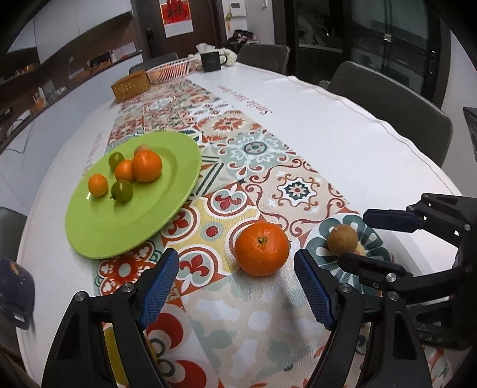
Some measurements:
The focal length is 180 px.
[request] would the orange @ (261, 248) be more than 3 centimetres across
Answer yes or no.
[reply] yes
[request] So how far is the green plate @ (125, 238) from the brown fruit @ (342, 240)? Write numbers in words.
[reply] nineteen centimetres
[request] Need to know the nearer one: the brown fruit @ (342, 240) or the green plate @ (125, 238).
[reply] the brown fruit
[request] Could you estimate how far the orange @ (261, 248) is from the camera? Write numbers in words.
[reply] twelve centimetres
